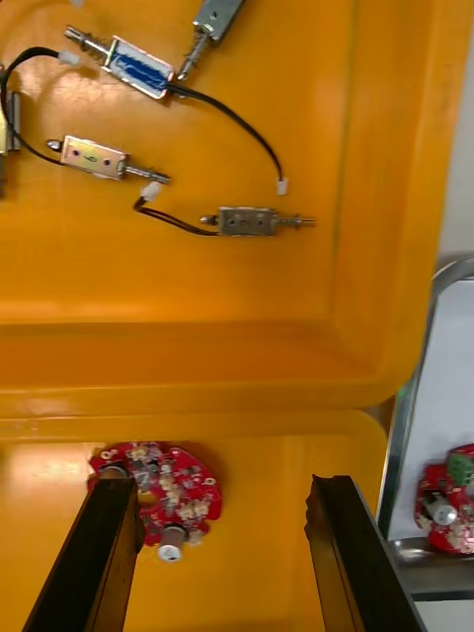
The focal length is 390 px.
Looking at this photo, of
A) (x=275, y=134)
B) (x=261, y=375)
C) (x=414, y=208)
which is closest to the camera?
(x=414, y=208)

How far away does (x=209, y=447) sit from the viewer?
0.851 ft

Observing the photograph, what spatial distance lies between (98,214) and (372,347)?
0.16 meters

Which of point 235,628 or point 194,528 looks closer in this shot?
point 194,528

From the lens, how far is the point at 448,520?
0.867 feet

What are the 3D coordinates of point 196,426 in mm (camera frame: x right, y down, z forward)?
(-15, 56, 180)

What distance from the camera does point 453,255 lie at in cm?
23.2

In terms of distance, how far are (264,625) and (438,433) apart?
0.21m

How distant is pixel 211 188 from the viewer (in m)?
0.21

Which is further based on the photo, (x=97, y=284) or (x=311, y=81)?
(x=97, y=284)

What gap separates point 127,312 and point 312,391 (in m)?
0.12

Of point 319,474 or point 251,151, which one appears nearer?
point 251,151

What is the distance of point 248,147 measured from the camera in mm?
204

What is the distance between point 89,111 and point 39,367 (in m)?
0.13

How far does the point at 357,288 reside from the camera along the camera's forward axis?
0.655 ft

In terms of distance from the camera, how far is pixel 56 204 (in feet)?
0.68

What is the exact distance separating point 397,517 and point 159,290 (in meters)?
0.25

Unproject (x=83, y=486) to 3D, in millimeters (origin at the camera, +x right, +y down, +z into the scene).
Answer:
(-99, 123, 263)

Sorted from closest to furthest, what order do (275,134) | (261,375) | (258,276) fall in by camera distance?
(261,375)
(275,134)
(258,276)

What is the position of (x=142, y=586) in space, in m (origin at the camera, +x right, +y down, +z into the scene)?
(-0.065, 0.215, 0.295)

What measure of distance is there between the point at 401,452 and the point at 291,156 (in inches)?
8.33

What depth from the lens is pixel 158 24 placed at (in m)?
0.18

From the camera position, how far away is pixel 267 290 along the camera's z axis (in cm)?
23.0
